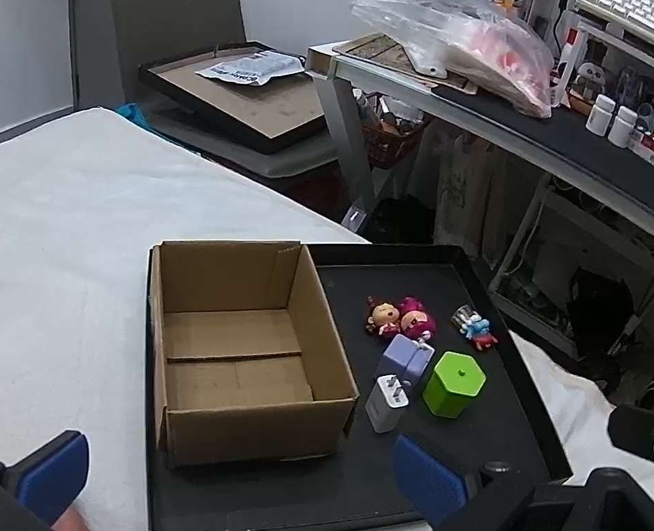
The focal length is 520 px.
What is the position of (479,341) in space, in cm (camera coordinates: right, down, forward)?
(18.2, 8.6, 58.4)

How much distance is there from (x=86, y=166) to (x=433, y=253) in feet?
1.789

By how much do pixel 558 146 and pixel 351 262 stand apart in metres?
0.301

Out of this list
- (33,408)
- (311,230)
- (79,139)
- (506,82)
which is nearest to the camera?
(33,408)

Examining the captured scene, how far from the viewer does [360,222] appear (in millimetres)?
1066

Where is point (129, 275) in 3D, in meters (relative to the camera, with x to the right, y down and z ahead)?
(-0.232, 0.010, 0.572)

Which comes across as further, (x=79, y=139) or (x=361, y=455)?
(x=79, y=139)

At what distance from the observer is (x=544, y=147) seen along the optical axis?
0.552m

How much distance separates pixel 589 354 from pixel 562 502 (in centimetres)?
93.0

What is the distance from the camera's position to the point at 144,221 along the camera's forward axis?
2.167 feet

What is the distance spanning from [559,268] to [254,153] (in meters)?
0.662

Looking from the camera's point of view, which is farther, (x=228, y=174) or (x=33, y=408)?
(x=228, y=174)

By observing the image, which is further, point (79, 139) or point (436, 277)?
point (79, 139)

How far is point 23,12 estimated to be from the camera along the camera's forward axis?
140.8 centimetres

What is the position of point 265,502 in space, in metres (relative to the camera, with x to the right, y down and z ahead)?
(-0.047, 0.200, 0.399)

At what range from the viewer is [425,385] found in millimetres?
536

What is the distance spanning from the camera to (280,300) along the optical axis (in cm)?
55.7

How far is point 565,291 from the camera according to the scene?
3.245 feet

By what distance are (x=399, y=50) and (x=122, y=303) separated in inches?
21.64

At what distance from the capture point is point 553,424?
48.9 cm

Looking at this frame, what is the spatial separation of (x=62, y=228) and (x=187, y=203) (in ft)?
0.592

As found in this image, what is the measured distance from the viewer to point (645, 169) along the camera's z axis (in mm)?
611

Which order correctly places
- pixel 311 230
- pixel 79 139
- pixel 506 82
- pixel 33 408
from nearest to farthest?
pixel 33 408 → pixel 506 82 → pixel 311 230 → pixel 79 139
